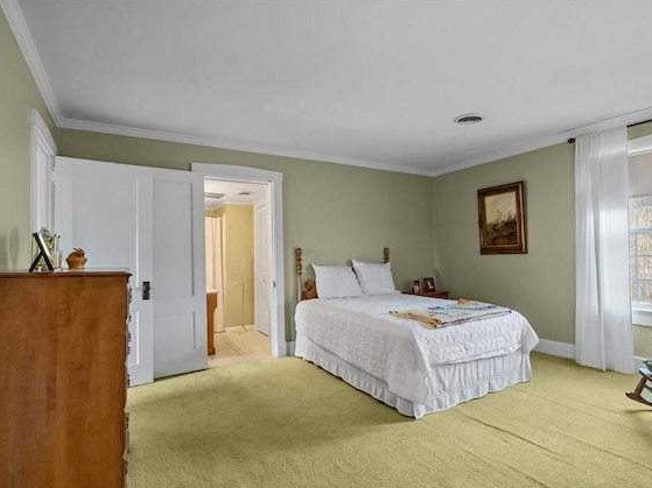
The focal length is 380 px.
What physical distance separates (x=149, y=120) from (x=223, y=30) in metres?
1.85

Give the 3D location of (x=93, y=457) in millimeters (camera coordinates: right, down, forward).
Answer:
(-918, 847, 1546)

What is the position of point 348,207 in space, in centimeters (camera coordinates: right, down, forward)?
(31, -50, 522)

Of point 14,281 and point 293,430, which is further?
point 293,430

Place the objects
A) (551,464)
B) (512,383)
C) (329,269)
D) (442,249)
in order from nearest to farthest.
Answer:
(551,464)
(512,383)
(329,269)
(442,249)

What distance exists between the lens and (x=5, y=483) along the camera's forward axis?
4.74 feet

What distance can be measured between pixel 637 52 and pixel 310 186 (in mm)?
3434

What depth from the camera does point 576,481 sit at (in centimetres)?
198

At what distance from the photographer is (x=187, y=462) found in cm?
234

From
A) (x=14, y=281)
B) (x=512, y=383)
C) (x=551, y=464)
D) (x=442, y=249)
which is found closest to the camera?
(x=14, y=281)

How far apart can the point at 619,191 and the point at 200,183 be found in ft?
14.2

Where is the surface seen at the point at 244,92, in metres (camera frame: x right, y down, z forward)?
(-0.66, -1.22, 3.10)

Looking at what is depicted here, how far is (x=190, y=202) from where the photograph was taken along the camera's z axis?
4170 millimetres

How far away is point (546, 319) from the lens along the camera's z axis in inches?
173

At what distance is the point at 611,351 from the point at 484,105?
2.78 meters

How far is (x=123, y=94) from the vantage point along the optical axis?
315cm

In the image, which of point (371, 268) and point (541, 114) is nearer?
point (541, 114)

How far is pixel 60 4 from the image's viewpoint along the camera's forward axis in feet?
6.71

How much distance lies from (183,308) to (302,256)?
1517 mm

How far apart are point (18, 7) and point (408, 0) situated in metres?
2.03

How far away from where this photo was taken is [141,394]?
11.4ft

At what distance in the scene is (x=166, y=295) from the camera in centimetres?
402

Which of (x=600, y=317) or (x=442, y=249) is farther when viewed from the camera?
(x=442, y=249)
